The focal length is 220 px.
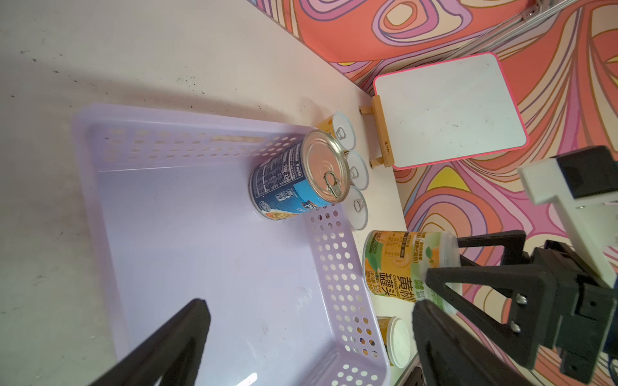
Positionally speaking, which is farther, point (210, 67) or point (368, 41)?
point (368, 41)

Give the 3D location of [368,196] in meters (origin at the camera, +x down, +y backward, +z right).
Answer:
(0.017, -0.540, 0.145)

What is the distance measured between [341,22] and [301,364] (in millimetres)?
633

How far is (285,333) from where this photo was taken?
282mm

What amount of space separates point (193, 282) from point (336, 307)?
20.8 centimetres

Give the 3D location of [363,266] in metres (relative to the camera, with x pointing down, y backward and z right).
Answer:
(0.088, -0.263, 0.065)

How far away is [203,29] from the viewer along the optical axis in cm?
31.1

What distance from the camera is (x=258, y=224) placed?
0.294m

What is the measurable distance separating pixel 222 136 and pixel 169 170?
0.076 m

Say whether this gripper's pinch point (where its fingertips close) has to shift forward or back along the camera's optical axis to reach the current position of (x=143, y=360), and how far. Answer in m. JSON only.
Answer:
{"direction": "back", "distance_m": 0.030}

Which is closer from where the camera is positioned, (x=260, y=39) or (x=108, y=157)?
(x=108, y=157)

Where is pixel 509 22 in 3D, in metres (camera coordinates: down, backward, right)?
(-0.422, -0.581, 0.539)

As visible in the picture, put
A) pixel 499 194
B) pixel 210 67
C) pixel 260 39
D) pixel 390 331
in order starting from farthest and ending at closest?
pixel 499 194 > pixel 260 39 > pixel 390 331 > pixel 210 67

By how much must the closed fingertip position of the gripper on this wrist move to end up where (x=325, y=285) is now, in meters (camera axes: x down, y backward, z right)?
(0.091, -0.243, 0.024)

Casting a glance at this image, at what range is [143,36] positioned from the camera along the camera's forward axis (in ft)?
0.811

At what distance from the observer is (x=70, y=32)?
0.200 meters

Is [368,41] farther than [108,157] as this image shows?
Yes

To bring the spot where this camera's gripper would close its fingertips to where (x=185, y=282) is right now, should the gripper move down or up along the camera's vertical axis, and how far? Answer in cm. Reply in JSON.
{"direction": "down", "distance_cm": 3.7}

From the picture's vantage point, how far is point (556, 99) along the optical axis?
1.743 feet

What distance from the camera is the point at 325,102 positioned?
0.503m

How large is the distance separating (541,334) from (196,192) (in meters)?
0.319

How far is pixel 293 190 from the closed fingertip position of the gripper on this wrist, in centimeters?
15.7

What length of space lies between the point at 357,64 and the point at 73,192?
2.180 feet

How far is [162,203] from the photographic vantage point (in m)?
0.219

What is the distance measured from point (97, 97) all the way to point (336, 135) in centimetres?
30.6

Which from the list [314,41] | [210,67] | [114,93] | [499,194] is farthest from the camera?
[499,194]

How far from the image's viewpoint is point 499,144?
21.93 inches
